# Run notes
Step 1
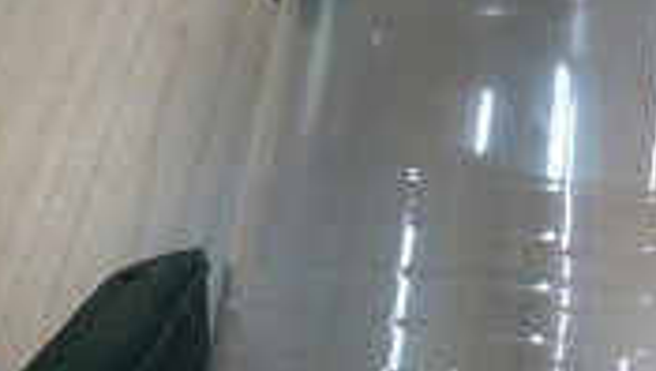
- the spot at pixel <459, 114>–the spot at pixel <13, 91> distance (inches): 7.5
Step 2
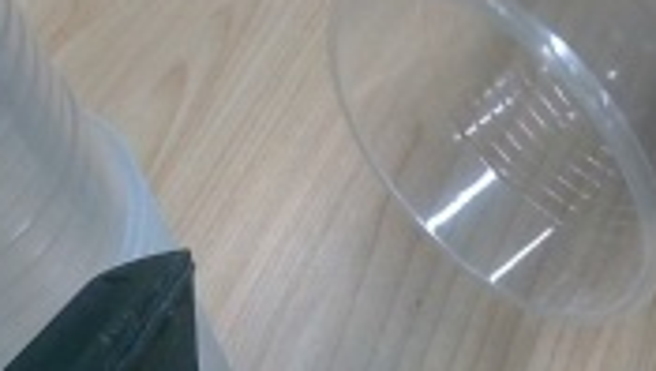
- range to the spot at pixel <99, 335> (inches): 3.2
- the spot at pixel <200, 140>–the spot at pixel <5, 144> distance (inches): 6.8
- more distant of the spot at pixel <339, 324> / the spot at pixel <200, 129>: spot at pixel <200, 129>
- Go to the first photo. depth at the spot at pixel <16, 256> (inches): 8.3
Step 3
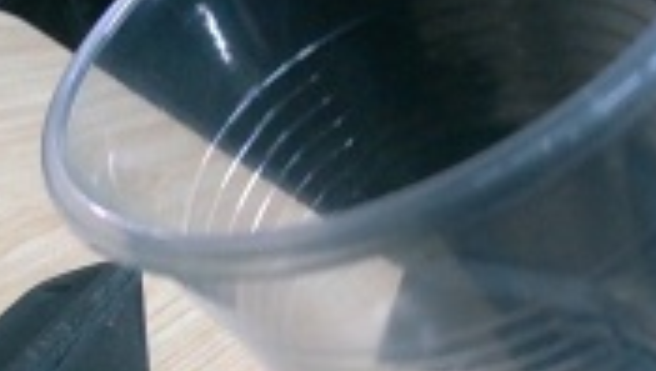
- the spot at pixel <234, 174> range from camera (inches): 3.6
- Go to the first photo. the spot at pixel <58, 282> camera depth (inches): 8.0
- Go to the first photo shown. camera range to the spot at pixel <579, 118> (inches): 3.1
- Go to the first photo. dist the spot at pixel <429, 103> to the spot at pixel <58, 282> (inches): 5.8
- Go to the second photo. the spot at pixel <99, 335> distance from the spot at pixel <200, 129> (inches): 8.3
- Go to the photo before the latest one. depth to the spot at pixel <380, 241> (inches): 9.6
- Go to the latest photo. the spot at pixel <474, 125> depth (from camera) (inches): 3.8
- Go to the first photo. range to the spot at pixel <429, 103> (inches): 3.2
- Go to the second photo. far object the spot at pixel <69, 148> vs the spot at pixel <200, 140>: spot at pixel <200, 140>
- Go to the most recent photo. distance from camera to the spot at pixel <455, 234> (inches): 2.0
